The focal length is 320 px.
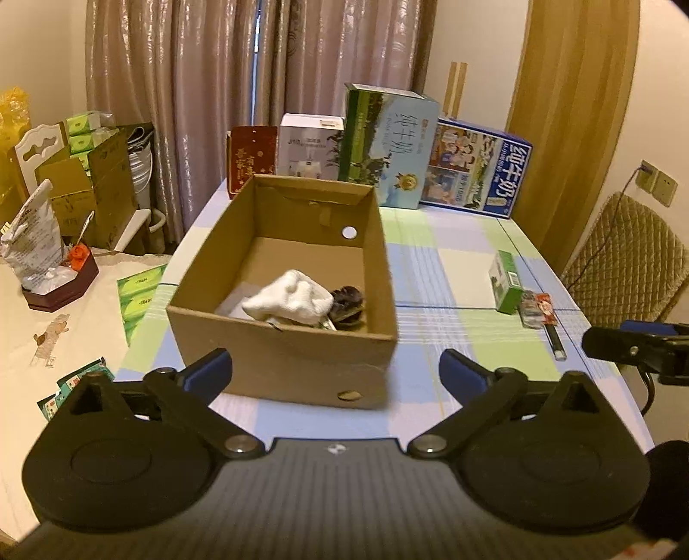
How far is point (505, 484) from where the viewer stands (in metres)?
0.043

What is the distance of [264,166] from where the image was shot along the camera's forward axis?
2.242ft

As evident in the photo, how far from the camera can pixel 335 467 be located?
54 millimetres

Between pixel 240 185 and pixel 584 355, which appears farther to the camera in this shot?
pixel 240 185

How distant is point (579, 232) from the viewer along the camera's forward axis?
97.0 cm

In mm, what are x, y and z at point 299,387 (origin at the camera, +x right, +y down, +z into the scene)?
(-38, 119, 318)

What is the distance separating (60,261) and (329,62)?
1401mm

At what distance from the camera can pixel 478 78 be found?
854 mm

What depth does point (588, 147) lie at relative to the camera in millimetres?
761

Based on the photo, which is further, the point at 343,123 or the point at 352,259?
the point at 343,123

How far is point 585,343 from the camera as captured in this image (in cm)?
17.0

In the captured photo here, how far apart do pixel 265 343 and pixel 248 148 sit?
0.516 m

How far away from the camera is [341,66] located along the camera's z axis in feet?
4.210

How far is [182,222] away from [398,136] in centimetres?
149.8

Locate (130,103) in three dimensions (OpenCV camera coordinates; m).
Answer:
(-1.133, -0.935, 1.310)

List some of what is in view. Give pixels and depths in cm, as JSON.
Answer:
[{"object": "green-and-blue milk carton", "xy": [388, 147], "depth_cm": 65.9}, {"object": "checked tablecloth", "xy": [431, 276], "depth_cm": 56.5}, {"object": "blue milk carton", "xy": [474, 172], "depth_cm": 73.1}, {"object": "white box", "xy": [310, 147], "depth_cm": 65.1}, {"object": "white cloth", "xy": [293, 297], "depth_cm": 36.4}, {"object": "red box", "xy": [252, 157], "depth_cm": 66.3}]

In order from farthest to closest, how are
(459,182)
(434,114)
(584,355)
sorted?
(459,182)
(434,114)
(584,355)

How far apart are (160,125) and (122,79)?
0.421m
